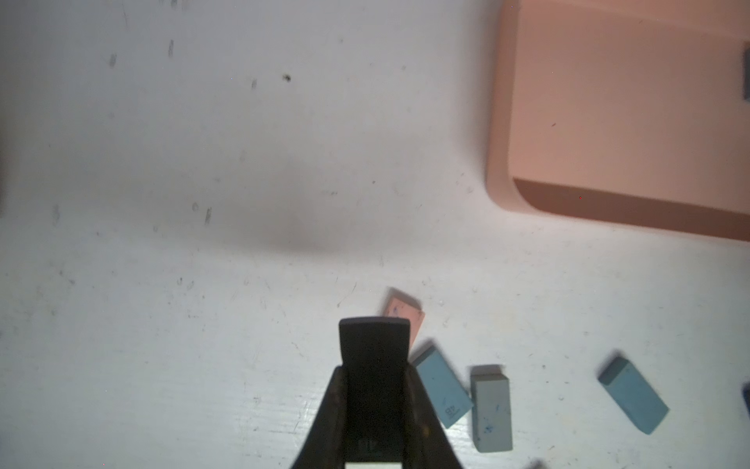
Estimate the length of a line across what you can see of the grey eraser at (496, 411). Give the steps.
Actual size ~ 2.7 cm
Edges: (472, 413), (510, 411)
Apparent size = sqrt((510 - 472)**2 + (413 - 411)**2) = 38 px
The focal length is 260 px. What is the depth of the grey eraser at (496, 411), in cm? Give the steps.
Distance = focal length * actual size / apparent size = 260 * 2.7 / 38 = 18.5 cm
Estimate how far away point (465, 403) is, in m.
0.179
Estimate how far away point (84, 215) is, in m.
0.177
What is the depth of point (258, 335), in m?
0.180
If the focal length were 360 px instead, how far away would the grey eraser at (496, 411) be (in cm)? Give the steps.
Distance = focal length * actual size / apparent size = 360 * 2.7 / 38 = 25.6 cm
